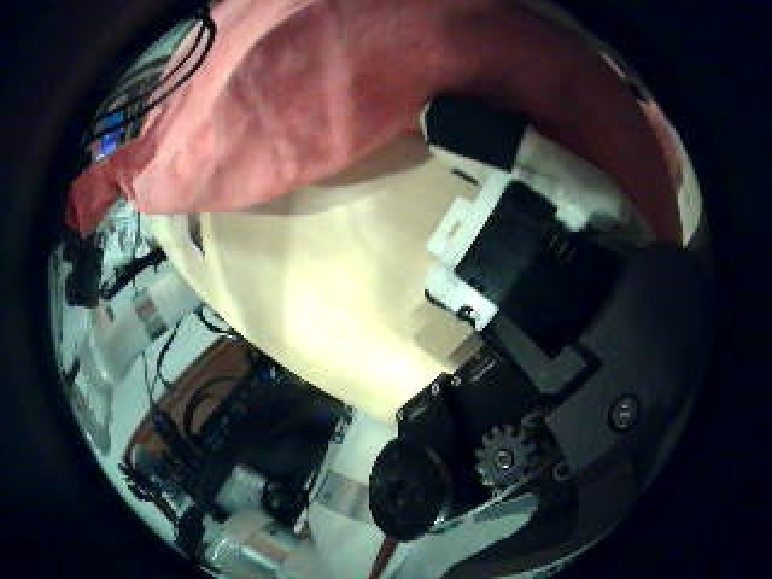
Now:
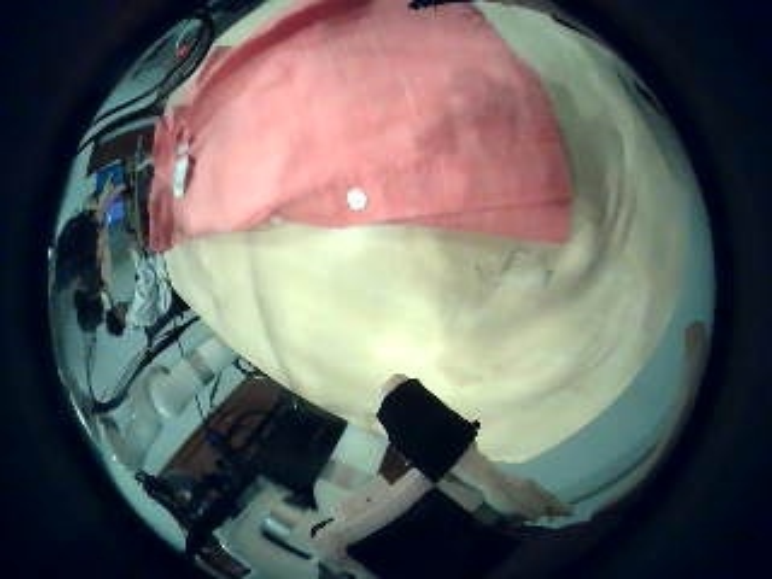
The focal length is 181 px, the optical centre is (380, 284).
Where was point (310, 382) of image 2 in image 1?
[309, 343]
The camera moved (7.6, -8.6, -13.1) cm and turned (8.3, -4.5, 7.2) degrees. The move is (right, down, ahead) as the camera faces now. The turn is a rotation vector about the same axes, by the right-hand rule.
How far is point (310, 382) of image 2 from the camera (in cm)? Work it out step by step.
Same point in image 1: (309, 343)
Lens distortion: too large to triangulate
Depth ≈ 26.6 cm
